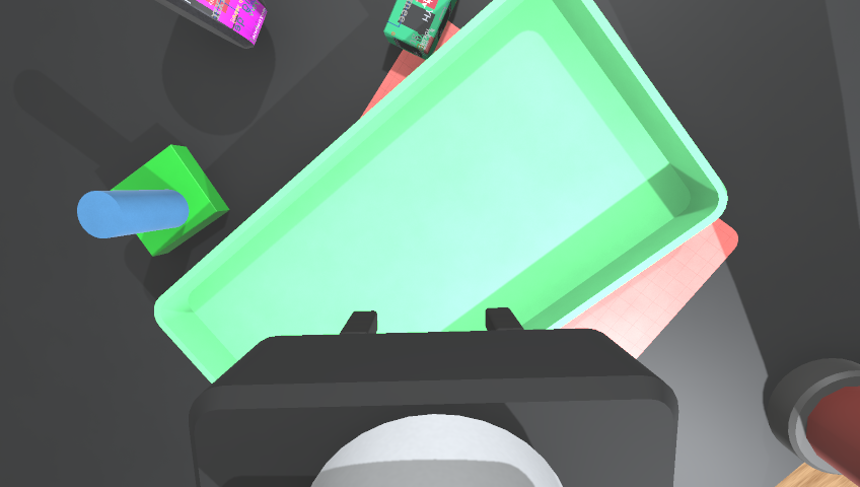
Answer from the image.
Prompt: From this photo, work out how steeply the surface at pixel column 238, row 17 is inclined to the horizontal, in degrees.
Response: About 76 deg

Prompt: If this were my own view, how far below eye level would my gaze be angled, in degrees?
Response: About 80 deg

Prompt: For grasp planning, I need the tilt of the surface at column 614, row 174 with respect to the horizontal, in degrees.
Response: About 0 deg

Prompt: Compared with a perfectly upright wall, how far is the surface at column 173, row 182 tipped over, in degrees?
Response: About 90 deg

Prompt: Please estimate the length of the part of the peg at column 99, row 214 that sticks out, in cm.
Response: About 6.0 cm

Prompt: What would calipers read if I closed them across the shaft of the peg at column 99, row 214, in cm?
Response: About 3.1 cm

